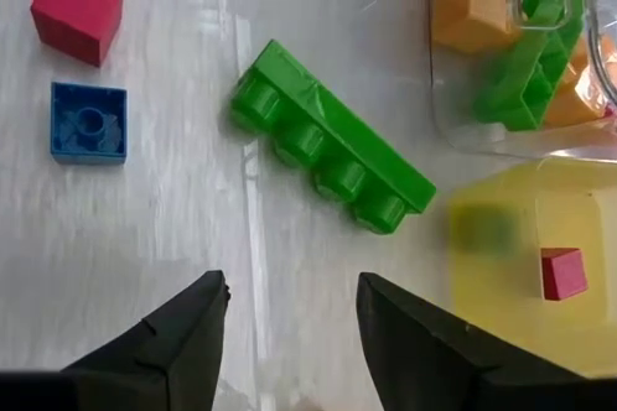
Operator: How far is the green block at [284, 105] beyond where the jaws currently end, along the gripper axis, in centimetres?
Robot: ~12.3 centimetres
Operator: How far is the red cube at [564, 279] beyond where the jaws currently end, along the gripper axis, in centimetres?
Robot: ~14.7 centimetres
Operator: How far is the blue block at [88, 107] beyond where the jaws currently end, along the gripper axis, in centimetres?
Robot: ~9.2 centimetres
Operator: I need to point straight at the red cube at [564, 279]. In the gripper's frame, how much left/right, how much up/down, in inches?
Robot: Right by 7.8 inches; down by 3.0 inches
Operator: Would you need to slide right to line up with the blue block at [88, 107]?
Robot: No
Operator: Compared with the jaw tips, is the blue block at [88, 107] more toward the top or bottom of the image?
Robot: Top
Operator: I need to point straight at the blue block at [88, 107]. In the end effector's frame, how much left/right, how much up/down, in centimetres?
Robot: Left by 8.8 centimetres; up by 4.2 centimetres
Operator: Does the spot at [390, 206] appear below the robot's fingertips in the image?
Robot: No
